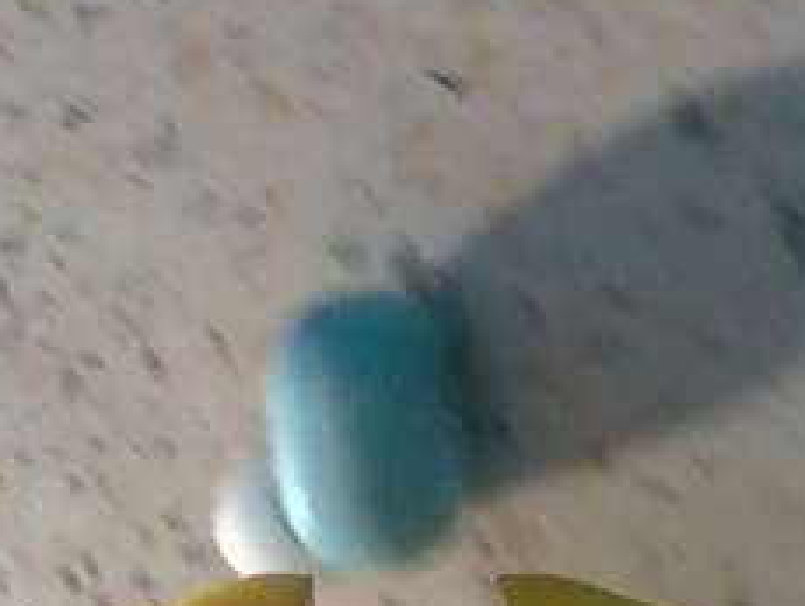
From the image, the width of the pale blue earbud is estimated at 0.6 inches.
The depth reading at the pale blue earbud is 4.1 inches.
